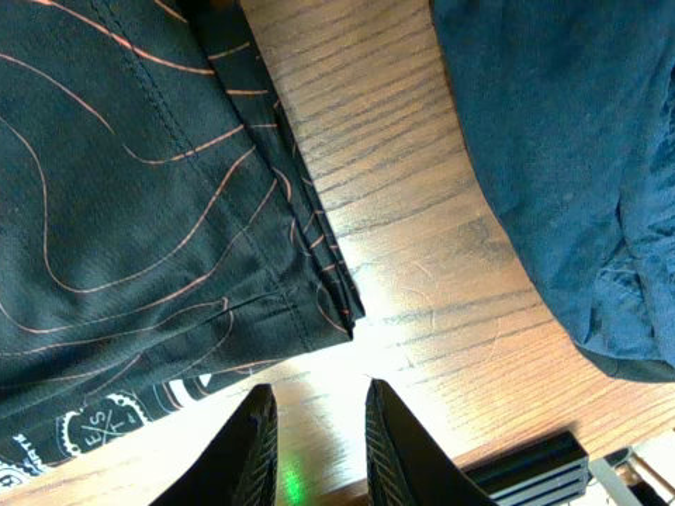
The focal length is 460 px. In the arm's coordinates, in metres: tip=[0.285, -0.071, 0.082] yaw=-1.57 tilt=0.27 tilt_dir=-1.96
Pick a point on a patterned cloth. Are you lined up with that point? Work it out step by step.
Patterned cloth: at (107, 262)
Spot straight below the gripper: (258, 220)
Error right in the image ≈ -0.057 m
Error up in the image ≈ -0.012 m
Image right, in the arm's axes = (cos(yaw), sin(yaw)) = (cos(-1.57), sin(-1.57)) = (0.001, -1.000)
Image up, in the arm's axes = (-sin(yaw), cos(yaw)) = (1.000, 0.001)
Move = error right × image right + error up × image up = -0.057 × (0.001, -1.000) + (-0.012) × (1.000, 0.001) = (-0.012, 0.057) m
Goal = tip + move = (0.285, -0.071) + (-0.012, 0.057) = (0.273, -0.014) m
Distance to move = √((-0.012)² + 0.057²) = 0.058 m
Lined up (within 0.02 m)? 0.058 ≥ 0.02, so no
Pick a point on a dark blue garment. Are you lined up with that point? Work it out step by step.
Dark blue garment: at (613, 90)
Spot straight below the gripper: (258, 220)
Error right in the image ≈ 0.103 m
Error up in the image ≈ 0.052 m
Image right, in the arm's axes = (cos(yaw), sin(yaw)) = (cos(-1.57), sin(-1.57)) = (0.001, -1.000)
Image up, in the arm's axes = (-sin(yaw), cos(yaw)) = (1.000, 0.001)
Move = error right × image right + error up × image up = 0.103 × (0.001, -1.000) + 0.052 × (1.000, 0.001) = (0.052, -0.103) m
Goal = tip + move = (0.285, -0.071) + (0.052, -0.103) = (0.337, -0.174) m
Distance to move = √(0.052² + (-0.103)²) = 0.115 m
Lined up (within 0.02 m)? 0.115 ≥ 0.02, so no
